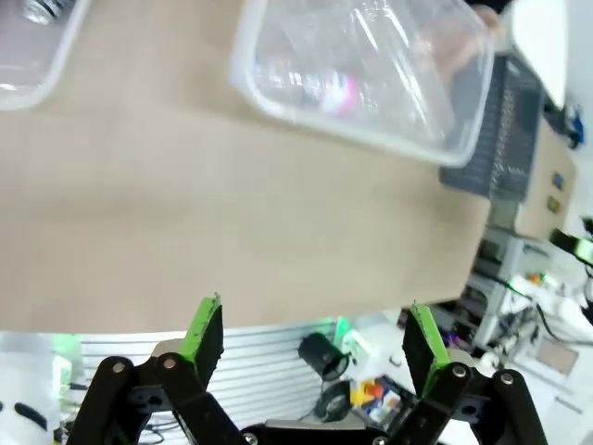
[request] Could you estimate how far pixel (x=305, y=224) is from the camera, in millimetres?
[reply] Looks like 503 millimetres.
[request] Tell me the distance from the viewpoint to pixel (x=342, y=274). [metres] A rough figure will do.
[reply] It's 0.58 metres away.
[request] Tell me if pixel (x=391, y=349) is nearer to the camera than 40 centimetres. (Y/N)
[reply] N
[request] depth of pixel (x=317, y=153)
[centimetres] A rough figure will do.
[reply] The camera is 48 centimetres from pixel (x=317, y=153).
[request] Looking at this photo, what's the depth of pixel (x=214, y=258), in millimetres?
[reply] I'd say 440 millimetres.
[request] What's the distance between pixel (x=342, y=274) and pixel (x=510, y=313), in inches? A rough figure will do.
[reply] I'd say 64 inches.
